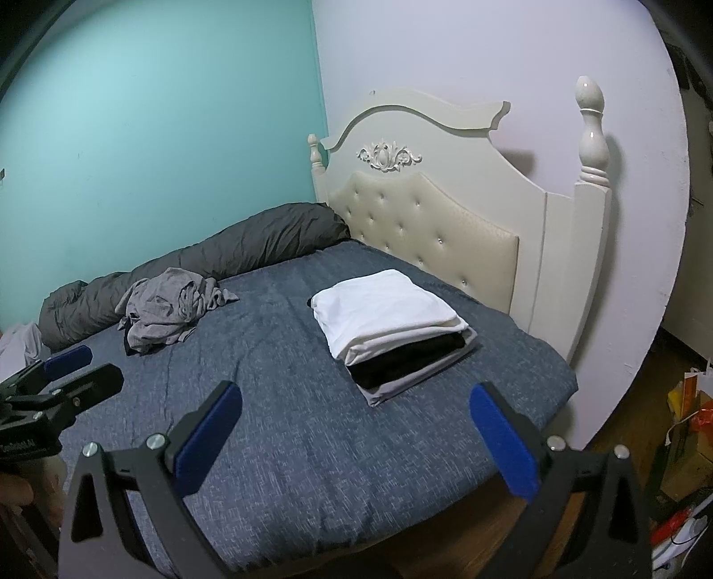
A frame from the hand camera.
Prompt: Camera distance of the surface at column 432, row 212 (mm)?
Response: It's 723 mm away.

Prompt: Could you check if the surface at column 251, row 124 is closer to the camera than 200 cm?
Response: Yes

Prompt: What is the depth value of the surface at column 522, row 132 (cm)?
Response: I'd estimate 45.9 cm.

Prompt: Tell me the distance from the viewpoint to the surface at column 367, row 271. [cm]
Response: Around 96.6 cm.

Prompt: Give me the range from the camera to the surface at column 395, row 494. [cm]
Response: Roughly 31.9 cm.

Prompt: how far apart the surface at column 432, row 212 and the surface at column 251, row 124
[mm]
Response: It's about 1118 mm.

